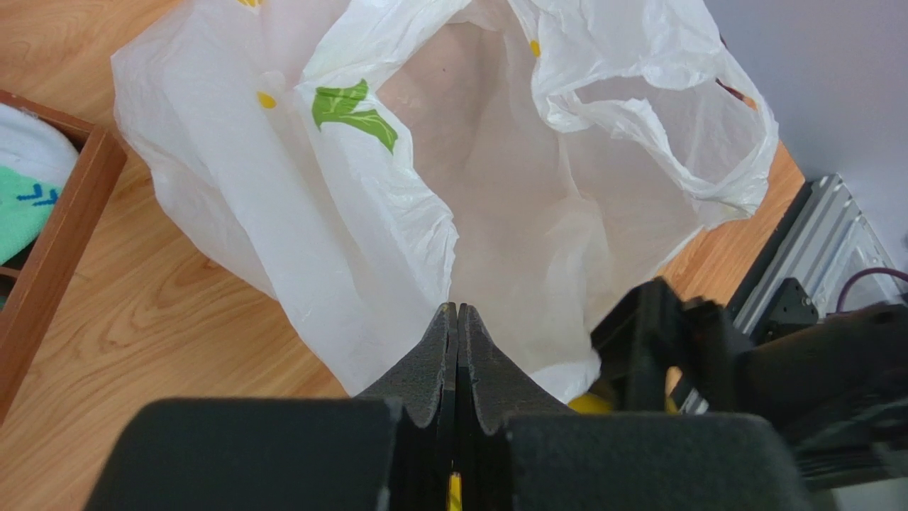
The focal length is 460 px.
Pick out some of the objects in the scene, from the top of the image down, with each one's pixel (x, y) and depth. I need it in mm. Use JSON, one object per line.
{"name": "green and white cloth", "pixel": [37, 160], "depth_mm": 261}
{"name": "brown wooden box", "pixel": [41, 282], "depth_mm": 246}

